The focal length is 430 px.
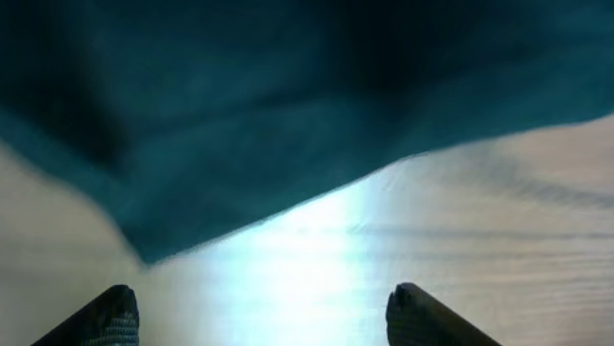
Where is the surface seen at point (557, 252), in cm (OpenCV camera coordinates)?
(9.0, 2.9, 16.6)

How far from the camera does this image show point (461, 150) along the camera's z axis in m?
0.125

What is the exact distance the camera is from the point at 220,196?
0.123 meters

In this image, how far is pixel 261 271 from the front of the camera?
5.85 inches

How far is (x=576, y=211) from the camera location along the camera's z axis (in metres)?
0.151

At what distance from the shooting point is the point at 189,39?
0.298ft

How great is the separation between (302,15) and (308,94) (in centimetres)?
2.0

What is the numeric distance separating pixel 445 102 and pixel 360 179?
0.103ft

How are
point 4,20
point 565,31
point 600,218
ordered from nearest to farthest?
point 4,20
point 565,31
point 600,218

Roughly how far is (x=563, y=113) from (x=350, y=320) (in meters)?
0.107

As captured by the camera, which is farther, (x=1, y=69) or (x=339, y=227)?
(x=339, y=227)

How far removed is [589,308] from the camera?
19.7 centimetres

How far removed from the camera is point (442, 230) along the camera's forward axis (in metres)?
0.148

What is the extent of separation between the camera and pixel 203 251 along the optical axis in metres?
0.138

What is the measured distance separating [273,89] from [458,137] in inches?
2.11

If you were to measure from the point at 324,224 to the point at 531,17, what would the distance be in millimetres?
78

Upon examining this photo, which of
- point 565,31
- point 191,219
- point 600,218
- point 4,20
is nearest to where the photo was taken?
point 4,20

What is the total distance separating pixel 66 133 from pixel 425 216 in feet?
0.354

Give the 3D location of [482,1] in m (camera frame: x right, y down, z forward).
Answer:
(0.038, -0.037, 0.096)

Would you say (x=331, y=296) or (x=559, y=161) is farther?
(x=331, y=296)

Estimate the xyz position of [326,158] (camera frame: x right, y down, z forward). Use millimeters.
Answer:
(5, -4, 119)

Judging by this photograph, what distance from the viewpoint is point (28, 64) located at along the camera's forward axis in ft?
0.290
